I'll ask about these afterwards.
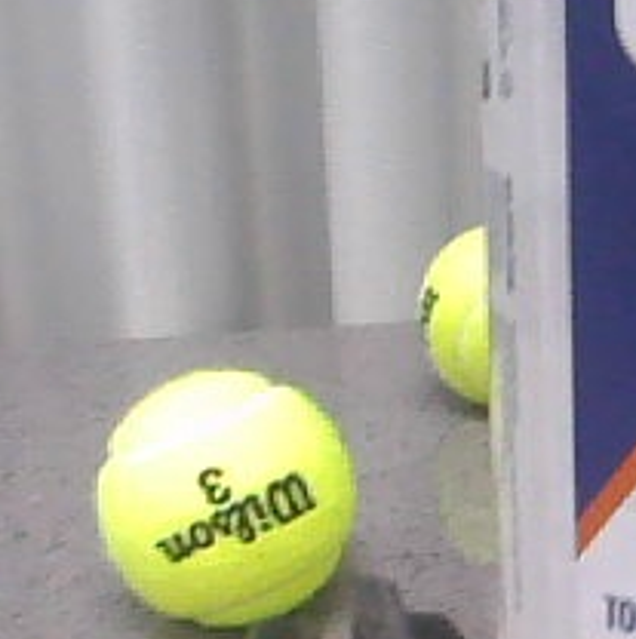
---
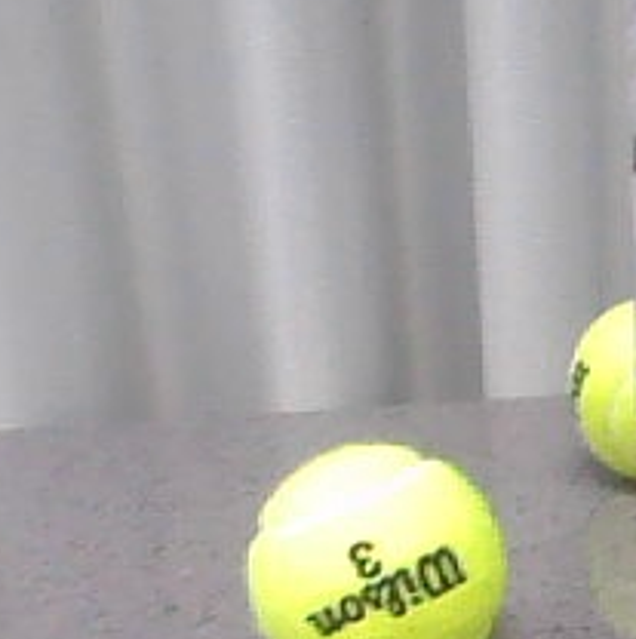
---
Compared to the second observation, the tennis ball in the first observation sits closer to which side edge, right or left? left
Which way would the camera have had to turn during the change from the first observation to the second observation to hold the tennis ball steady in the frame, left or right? right
